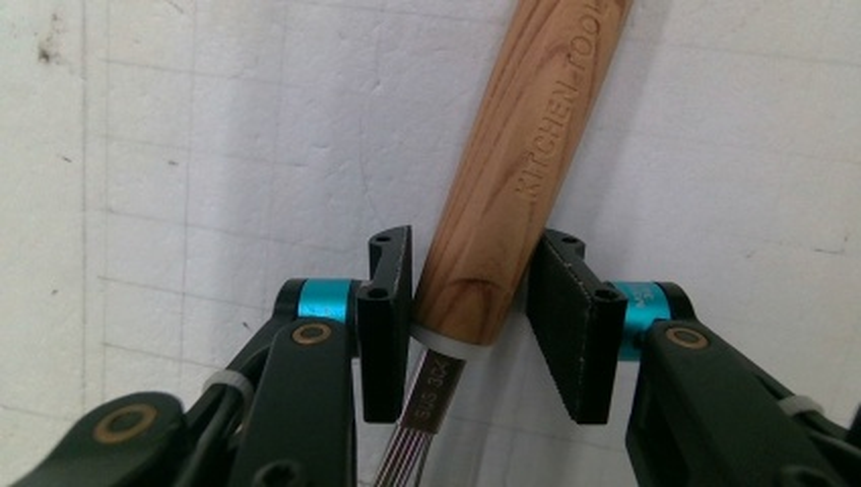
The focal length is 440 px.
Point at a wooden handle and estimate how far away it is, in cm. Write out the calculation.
Location: (561, 43)
Opposite edges: (468, 143), (562, 177)
Size in the image = √((562 - 468)² + (177 - 143)²) = 100 px
True size ≈ 1.8 cm
Depth = focal length × true size / size in the image = 440 × 1.8 / 100 = 7.9 cm
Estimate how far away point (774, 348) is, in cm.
9.9
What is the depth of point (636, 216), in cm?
10.0
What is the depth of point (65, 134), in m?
0.115
